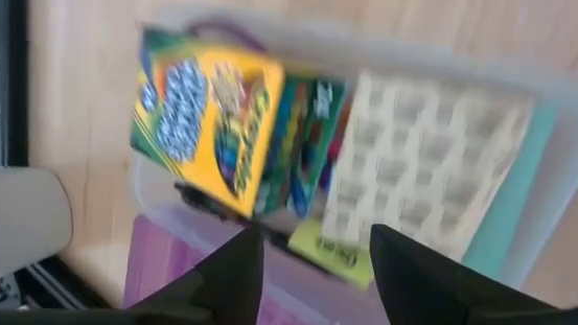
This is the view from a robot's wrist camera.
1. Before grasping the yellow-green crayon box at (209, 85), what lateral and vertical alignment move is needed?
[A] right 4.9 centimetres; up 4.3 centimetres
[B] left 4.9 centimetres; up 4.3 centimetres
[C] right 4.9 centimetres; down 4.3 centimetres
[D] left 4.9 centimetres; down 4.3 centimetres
[B]
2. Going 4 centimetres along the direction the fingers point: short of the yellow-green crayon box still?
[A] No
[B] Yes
[B]
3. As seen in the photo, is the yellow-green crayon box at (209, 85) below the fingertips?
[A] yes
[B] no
[B]
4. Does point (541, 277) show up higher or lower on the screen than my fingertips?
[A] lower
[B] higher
[A]
